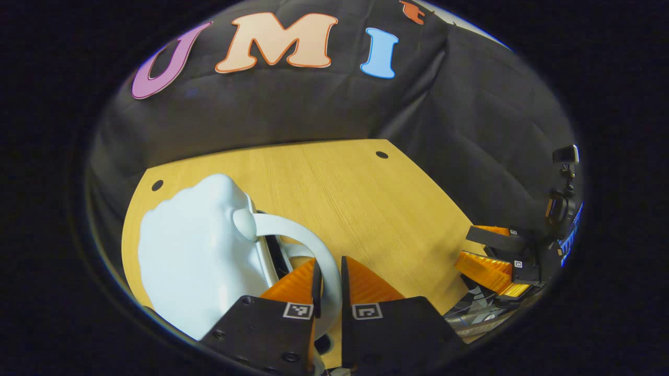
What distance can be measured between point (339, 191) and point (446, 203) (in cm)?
38.4

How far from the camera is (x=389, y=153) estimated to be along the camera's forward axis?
0.664m

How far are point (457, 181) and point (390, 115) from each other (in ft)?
1.856

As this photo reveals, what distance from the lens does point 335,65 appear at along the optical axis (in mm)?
395

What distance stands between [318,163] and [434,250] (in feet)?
1.486

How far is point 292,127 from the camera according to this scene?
53.7 centimetres

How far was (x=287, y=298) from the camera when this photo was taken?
7.6 centimetres

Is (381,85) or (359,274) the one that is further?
(381,85)

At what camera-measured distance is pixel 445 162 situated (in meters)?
0.790

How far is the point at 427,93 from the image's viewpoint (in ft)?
2.052

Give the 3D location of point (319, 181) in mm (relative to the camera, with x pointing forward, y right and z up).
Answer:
(466, -42, 31)

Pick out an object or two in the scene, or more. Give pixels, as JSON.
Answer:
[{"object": "suitcase lid", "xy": [196, 251]}]

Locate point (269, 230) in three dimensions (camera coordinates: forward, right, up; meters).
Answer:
(0.140, -0.058, -0.040)

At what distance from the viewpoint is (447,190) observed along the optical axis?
0.843 meters

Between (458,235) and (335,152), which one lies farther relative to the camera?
(335,152)

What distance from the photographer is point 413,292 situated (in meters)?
0.267

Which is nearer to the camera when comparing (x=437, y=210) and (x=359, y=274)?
(x=359, y=274)

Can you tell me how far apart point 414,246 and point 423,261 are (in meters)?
0.049
